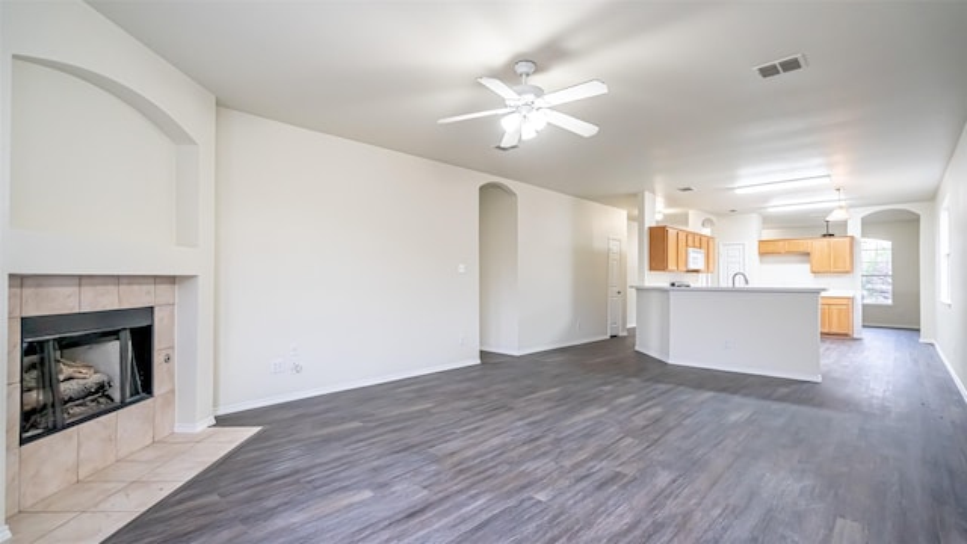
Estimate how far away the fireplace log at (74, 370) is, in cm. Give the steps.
Edge pixels: (58, 373), (95, 370)
True size ≈ 23.0 cm
Size in pixels = √((95 - 58)² + (373 - 370)²) = 37 px
Focal length ≈ 440 px
Distance = focal length · true size / size in pixels = 440 · 23.0 / 37 = 273.5 cm
